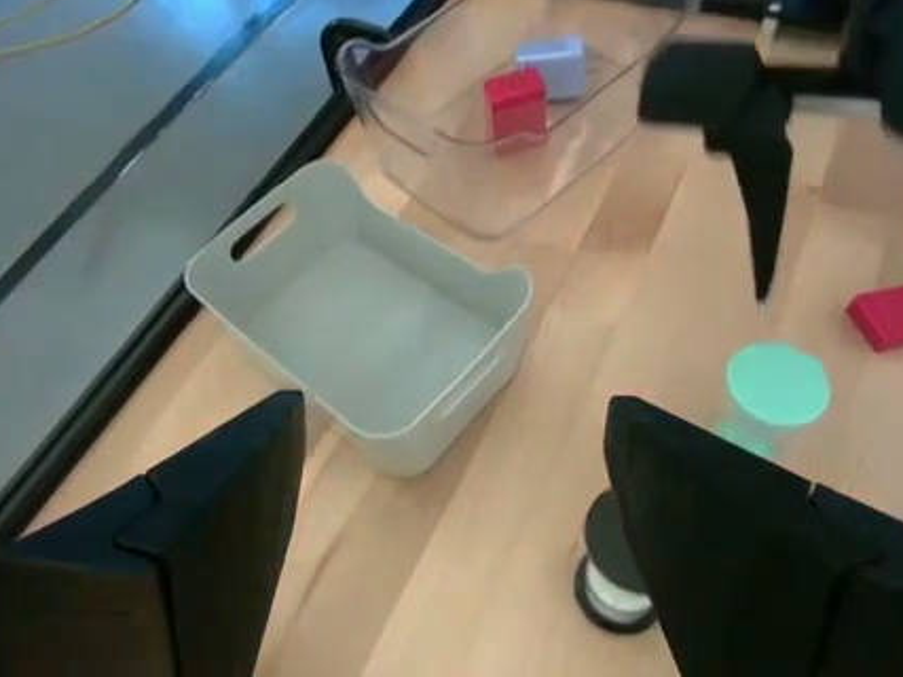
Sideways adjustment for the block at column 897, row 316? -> Around 29.9 centimetres to the right.
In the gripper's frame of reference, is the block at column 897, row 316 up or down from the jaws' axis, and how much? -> It's 9.3 centimetres down.
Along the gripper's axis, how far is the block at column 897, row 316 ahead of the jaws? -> About 29.1 centimetres along the axis.
